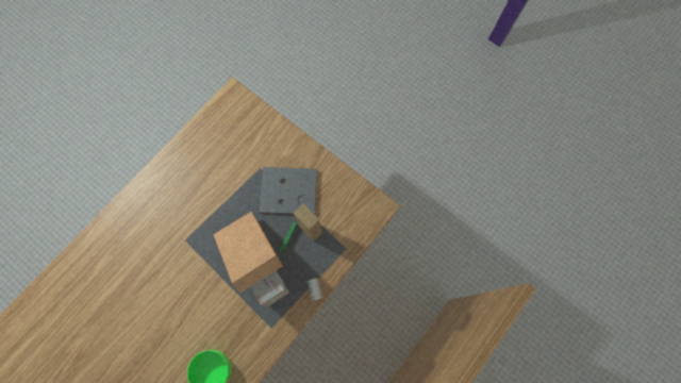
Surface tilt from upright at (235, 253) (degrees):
50
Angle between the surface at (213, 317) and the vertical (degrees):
90
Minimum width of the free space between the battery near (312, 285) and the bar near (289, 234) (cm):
9.5
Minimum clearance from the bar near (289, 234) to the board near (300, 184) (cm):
2.3
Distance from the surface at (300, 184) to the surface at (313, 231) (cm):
17.5
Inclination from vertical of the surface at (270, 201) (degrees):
90
